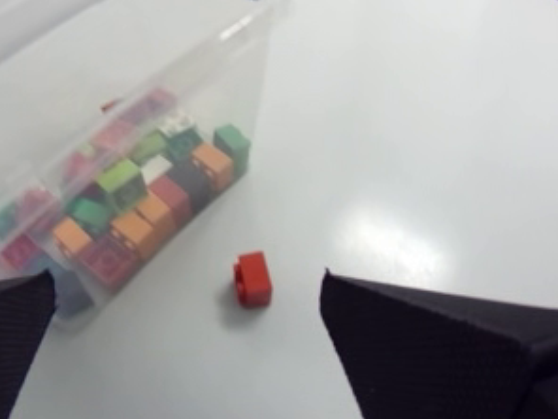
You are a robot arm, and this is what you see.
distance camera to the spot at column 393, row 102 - 0.46 metres
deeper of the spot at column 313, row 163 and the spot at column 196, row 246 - the spot at column 313, row 163
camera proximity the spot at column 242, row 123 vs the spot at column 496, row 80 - the spot at column 242, row 123
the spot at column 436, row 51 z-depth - 0.53 metres
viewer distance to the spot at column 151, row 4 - 0.35 metres
